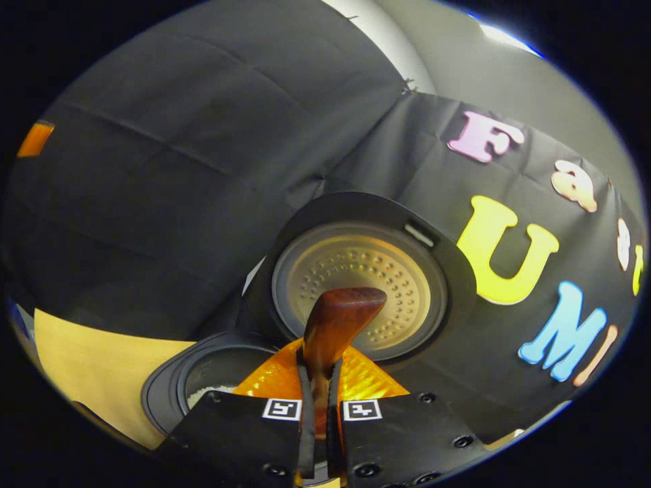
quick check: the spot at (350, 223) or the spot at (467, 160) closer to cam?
spot at (350, 223)
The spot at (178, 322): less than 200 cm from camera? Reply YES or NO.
YES
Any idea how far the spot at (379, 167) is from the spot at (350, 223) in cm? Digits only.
70.0
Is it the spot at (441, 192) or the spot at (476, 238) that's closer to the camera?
spot at (476, 238)
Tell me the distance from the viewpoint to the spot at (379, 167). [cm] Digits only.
77.4
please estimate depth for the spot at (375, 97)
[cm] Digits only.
79.1
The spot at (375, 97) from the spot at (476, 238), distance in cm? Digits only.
84.3
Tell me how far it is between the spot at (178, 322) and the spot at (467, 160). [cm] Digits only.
137.9
